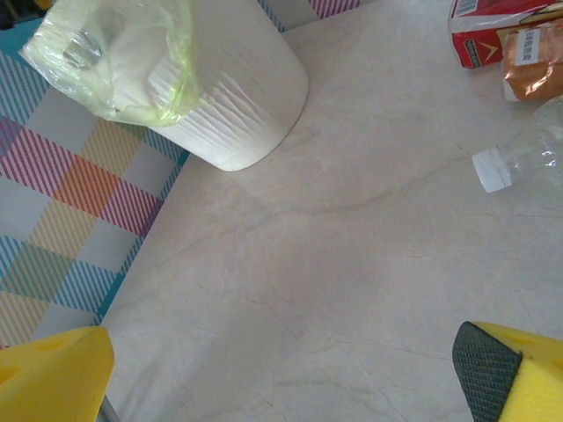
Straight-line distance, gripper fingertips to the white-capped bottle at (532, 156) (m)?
0.240 m.
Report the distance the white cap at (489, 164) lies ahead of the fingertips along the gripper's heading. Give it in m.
0.178 m.
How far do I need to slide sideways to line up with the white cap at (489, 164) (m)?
0.156 m to the right.
